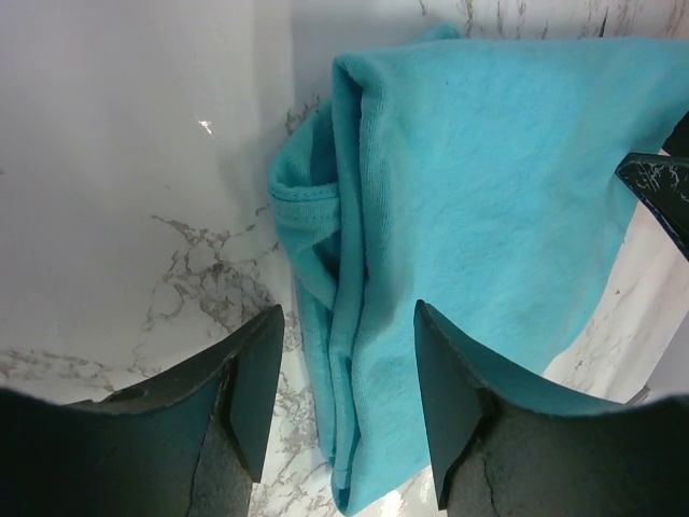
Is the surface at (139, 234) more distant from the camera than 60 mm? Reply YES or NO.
YES.
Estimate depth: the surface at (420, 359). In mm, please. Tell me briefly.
Roughly 136 mm.
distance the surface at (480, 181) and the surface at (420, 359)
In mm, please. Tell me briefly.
Around 70 mm, point to point.
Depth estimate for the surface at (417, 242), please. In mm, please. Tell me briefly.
The surface at (417, 242) sits about 149 mm away.
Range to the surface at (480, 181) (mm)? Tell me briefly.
Depth: 157 mm.
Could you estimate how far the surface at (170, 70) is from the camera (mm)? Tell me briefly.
99 mm.
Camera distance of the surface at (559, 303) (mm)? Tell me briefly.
It's 247 mm away.
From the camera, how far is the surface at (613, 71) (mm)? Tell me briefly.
It's 173 mm away.
